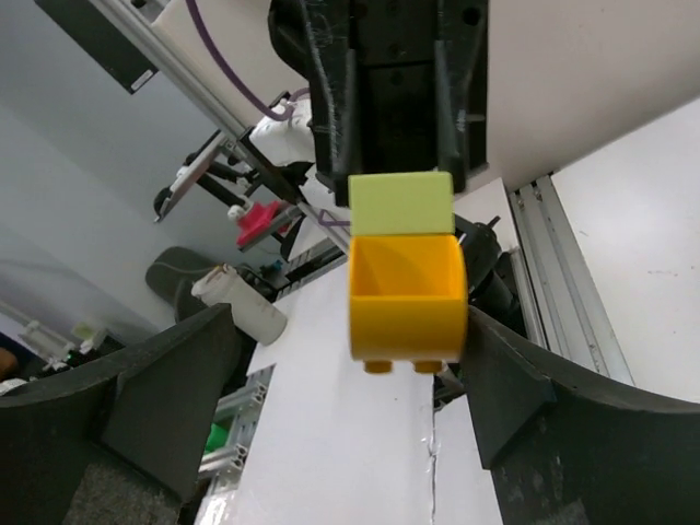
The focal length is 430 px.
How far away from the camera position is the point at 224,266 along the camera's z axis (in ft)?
2.83

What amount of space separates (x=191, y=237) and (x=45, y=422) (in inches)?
114.93

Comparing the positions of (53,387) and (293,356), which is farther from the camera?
(293,356)

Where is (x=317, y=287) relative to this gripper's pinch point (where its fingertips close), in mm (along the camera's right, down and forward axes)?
(-87, 42, 803)

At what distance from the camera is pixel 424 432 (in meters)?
0.51

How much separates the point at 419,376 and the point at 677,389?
0.28m

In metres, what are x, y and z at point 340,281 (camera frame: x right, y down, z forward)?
(-0.039, 0.046, 0.895)

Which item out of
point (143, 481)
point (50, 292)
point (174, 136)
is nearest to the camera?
point (143, 481)

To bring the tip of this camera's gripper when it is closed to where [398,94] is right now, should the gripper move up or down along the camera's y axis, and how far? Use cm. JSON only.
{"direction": "up", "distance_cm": 9.7}

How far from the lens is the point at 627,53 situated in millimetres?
602

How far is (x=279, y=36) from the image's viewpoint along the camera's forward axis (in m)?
0.30

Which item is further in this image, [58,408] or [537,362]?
[537,362]

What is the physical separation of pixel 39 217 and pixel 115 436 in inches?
112.71

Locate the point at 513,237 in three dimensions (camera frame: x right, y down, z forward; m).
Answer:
(0.225, -0.031, 0.627)

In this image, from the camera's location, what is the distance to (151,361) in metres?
0.09

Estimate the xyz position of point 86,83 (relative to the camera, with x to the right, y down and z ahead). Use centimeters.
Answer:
(-137.5, -88.6, 213.9)

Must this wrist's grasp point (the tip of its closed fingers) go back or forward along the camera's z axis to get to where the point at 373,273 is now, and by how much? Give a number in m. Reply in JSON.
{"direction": "back", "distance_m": 0.030}

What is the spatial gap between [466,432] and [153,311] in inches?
104.29

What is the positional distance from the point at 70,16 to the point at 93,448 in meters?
0.99

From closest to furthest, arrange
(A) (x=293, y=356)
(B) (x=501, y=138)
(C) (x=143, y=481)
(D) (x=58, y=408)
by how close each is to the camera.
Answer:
(D) (x=58, y=408), (C) (x=143, y=481), (B) (x=501, y=138), (A) (x=293, y=356)

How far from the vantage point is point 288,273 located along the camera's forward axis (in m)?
1.12

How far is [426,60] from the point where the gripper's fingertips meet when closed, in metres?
0.13

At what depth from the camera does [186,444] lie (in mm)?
108

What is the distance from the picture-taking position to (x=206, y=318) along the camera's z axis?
4.97 inches

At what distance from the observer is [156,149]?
2316 mm

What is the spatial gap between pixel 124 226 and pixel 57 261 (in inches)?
15.64
